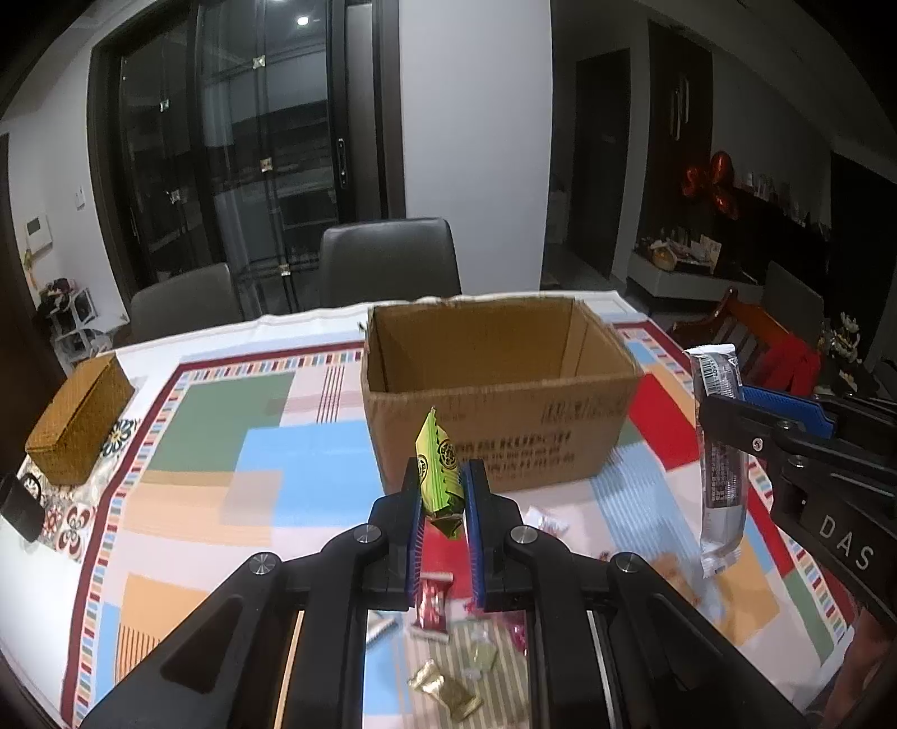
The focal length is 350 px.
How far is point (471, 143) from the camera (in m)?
1.08
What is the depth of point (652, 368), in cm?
50.5
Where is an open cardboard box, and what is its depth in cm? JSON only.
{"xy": [499, 393], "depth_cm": 24.4}
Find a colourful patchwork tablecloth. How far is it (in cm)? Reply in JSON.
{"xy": [225, 449], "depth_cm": 38.5}
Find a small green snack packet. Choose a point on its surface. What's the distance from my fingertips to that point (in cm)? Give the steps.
Where the fingertips would meet: at (443, 471), depth ≈ 13.1 cm
Small green snack packet: at (439, 463), depth ≈ 10.0 cm
Ahead = object depth − fingertip depth = 10.0 − 13.1 = -3.1 cm
Right of the fingertips ≈ -0.1 cm
Down from the fingertips ≈ -1.0 cm
Distance = √(ahead² + right² + down²) = √((-3.1)² + (-0.1)² + (-1.0)²) = 3.3 cm
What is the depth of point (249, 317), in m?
1.55
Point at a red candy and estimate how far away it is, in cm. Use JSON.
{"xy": [433, 606], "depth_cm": 23.6}
